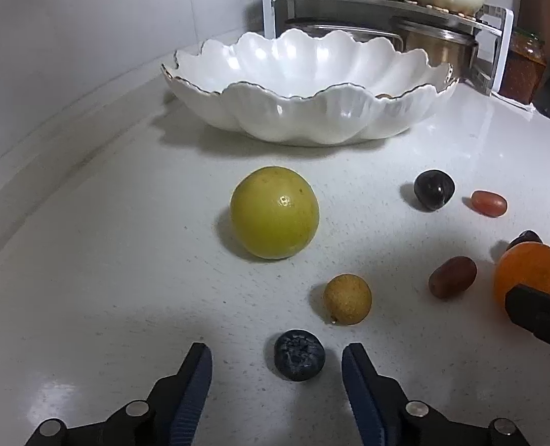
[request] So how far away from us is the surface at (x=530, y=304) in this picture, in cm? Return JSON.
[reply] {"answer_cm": 9.4}
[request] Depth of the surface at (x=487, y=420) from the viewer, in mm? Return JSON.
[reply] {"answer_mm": 93}
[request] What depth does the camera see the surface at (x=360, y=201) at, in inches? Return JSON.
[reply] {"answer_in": 8.0}
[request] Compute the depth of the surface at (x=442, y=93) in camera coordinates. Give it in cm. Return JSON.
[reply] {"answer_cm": 20.8}
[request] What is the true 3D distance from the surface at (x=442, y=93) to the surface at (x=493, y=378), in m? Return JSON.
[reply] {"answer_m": 0.206}
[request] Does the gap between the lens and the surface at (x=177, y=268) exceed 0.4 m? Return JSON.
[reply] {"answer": false}
